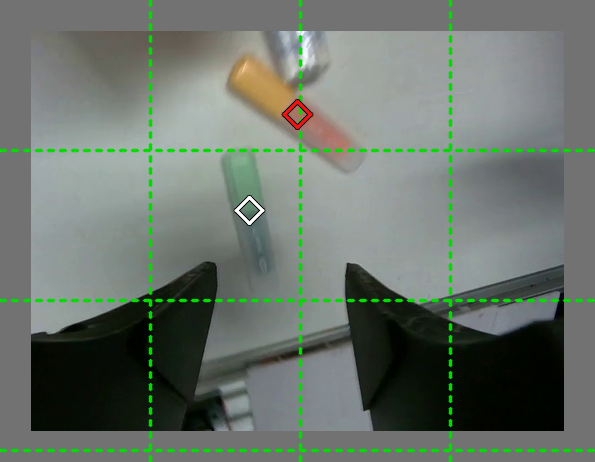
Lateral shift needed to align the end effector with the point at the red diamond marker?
0.4 inches right
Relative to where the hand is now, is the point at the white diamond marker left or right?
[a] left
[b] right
a
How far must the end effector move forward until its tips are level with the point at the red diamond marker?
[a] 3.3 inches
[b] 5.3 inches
b
